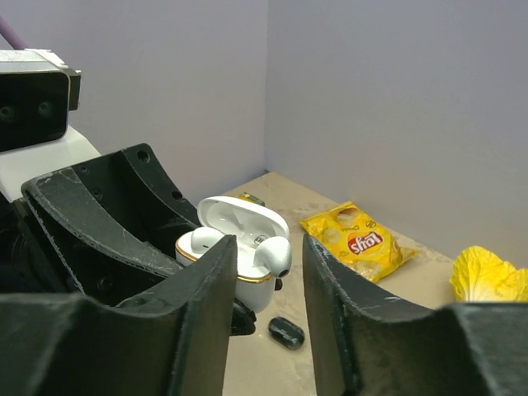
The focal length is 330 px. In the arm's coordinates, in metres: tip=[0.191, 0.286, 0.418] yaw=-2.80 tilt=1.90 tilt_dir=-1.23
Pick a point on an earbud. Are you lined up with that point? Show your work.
Earbud: at (274, 252)
Where the gripper would land if it went straight down: (267, 242)
Error right in the picture ≈ 0.003 m
Error up in the picture ≈ -0.006 m
Picture right, in the arm's axes = (cos(yaw), sin(yaw)) = (cos(-2.80), sin(-2.80)) = (-0.942, -0.335)
Picture up, in the arm's axes = (-sin(yaw), cos(yaw)) = (0.335, -0.942)
Move = error right · picture right + error up · picture up = 0.003 · (-0.942, -0.335) + (-0.006) · (0.335, -0.942) = (-0.005, 0.005) m
Target = tip + move = (0.191, 0.286) + (-0.005, 0.005) = (0.186, 0.291) m
Length of the move = √((-0.005)² + 0.005²) = 0.007 m
Lined up (within 0.02 m)? 0.007 < 0.02, so yes
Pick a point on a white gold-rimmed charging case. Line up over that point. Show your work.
White gold-rimmed charging case: at (253, 223)
Where the gripper would land if it went straight down: (267, 242)
Error right in the picture ≈ -0.007 m
Error up in the picture ≈ 0.015 m
Picture right, in the arm's axes = (cos(yaw), sin(yaw)) = (cos(-2.80), sin(-2.80)) = (-0.942, -0.335)
Picture up, in the arm's axes = (-sin(yaw), cos(yaw)) = (0.335, -0.942)
Move = error right · picture right + error up · picture up = -0.007 · (-0.942, -0.335) + 0.015 · (0.335, -0.942) = (0.012, -0.012) m
Target = tip + move = (0.191, 0.286) + (0.012, -0.012) = (0.203, 0.274) m
Length of the move = √(0.012² + (-0.012)²) = 0.017 m
Already lined up (within 0.02 m)? 0.017 < 0.02, so yes
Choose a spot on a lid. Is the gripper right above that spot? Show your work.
Lid: at (233, 216)
Where the gripper would land if it went straight down: (267, 242)
Error right in the picture ≈ -0.018 m
Error up in the picture ≈ 0.021 m
Picture right, in the arm's axes = (cos(yaw), sin(yaw)) = (cos(-2.80), sin(-2.80)) = (-0.942, -0.335)
Picture up, in the arm's axes = (-sin(yaw), cos(yaw)) = (0.335, -0.942)
Move = error right · picture right + error up · picture up = -0.018 · (-0.942, -0.335) + 0.021 · (0.335, -0.942) = (0.024, -0.014) m
Target = tip + move = (0.191, 0.286) + (0.024, -0.014) = (0.215, 0.272) m
Length of the move = √(0.024² + (-0.014)²) = 0.028 m
Lined up (within 0.02 m)? 0.028 ≥ 0.02, so no
